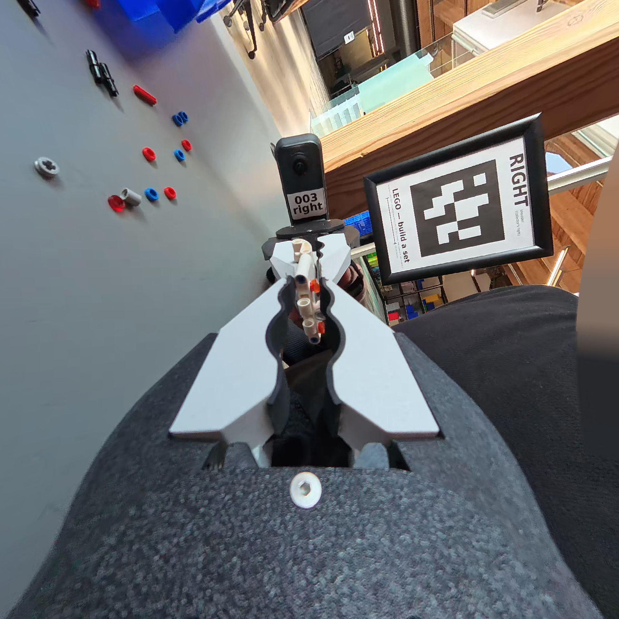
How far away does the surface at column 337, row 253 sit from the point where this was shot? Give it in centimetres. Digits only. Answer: 19.2
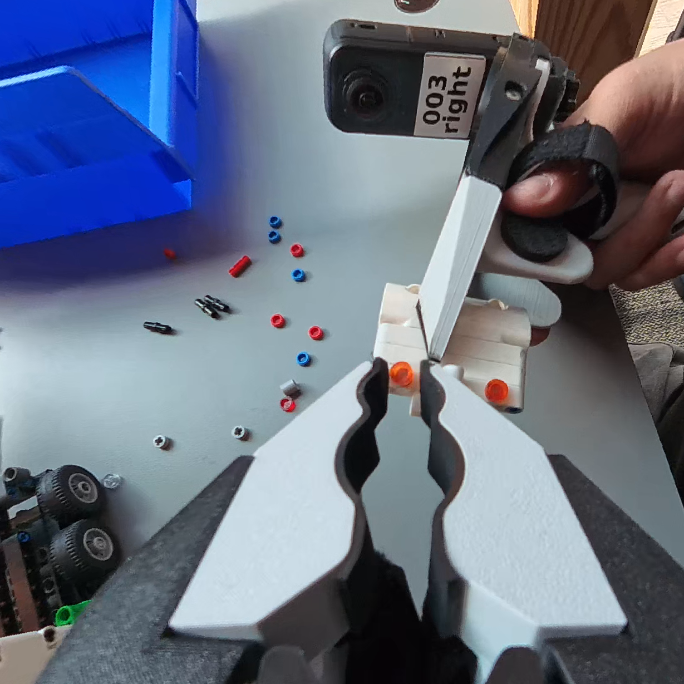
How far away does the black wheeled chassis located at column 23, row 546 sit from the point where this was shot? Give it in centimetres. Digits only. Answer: 22.7
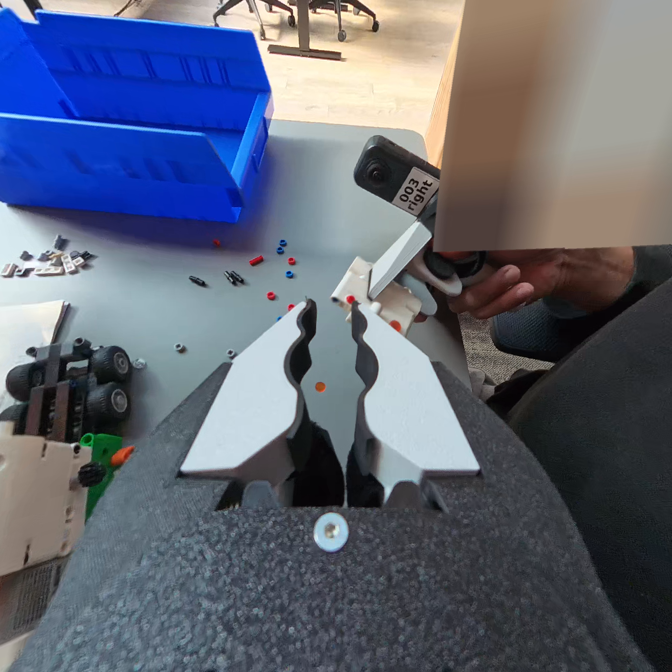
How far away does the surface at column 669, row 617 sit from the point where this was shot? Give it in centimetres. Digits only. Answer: 13.5
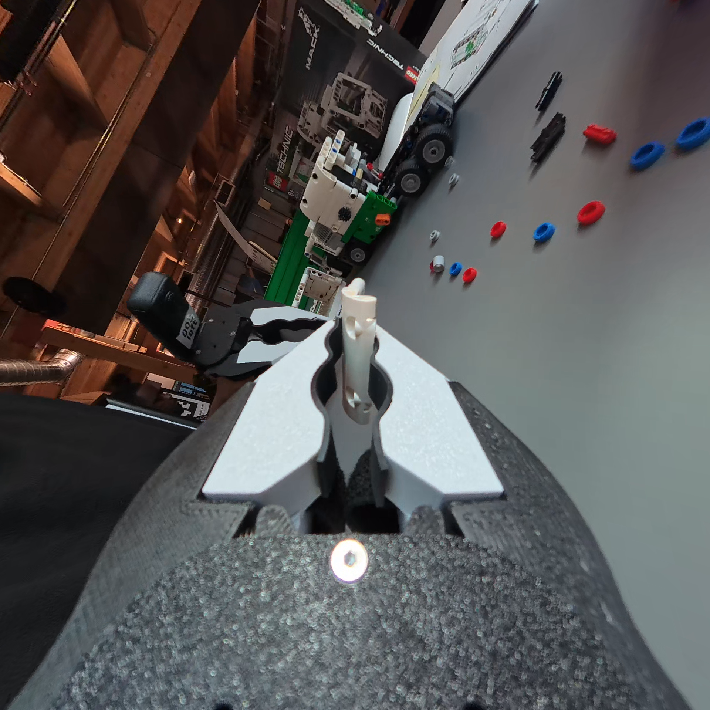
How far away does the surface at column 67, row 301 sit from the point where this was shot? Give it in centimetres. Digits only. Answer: 341.7
